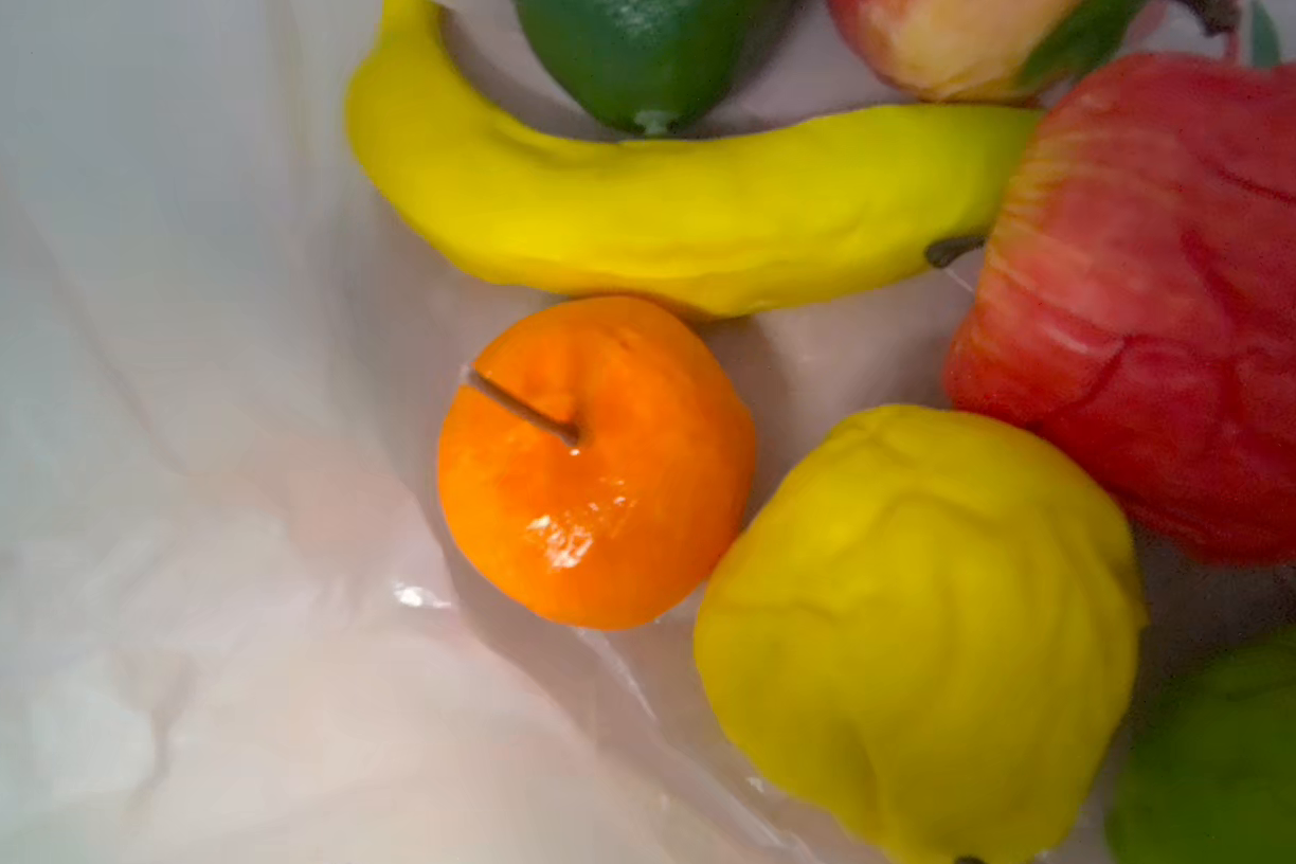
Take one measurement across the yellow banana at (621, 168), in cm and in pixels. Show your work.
Physical size: about 13.7 cm
Edges: (345, 115), (964, 235)
Apparent size = sqrt((964 - 345)^2 + (235 - 115)^2) = 631 px
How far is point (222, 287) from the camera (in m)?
0.194
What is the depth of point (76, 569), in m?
0.199
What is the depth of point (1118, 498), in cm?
11.6
